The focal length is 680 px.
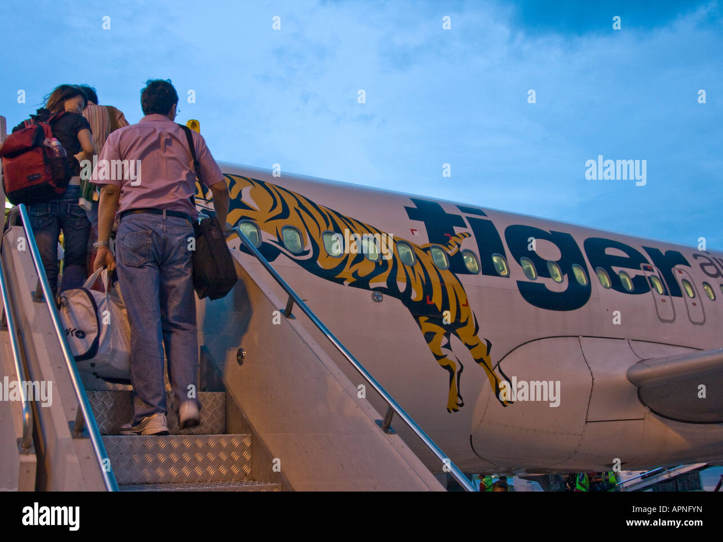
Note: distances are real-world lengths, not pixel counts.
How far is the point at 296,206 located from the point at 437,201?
2.24m

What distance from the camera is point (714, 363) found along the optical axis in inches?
294

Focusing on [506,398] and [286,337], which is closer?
[286,337]

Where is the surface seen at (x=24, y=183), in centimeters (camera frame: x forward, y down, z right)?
(425, -55, -212)

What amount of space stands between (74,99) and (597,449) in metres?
6.62

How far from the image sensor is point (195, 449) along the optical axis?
3.49 meters

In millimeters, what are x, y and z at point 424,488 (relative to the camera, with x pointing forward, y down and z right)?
(3064, 983, 285)

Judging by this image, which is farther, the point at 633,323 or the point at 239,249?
the point at 633,323

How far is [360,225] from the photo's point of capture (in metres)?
7.04

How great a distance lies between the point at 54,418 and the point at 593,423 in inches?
255

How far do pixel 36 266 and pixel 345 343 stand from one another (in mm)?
3292

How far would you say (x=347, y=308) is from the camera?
6360 mm

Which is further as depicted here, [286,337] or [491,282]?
[491,282]

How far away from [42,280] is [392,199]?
499cm

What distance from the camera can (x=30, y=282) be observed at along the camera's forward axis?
3.66m

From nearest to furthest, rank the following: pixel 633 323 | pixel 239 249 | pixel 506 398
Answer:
pixel 239 249, pixel 506 398, pixel 633 323

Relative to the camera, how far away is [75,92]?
4.66m

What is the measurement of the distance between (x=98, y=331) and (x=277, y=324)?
96cm

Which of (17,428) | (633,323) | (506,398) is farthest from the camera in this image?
(633,323)

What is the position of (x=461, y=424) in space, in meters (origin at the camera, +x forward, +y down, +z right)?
(6.93, 1.57, 1.02)

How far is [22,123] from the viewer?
4.62 m

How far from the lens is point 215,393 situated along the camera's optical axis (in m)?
4.06

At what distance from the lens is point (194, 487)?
315cm
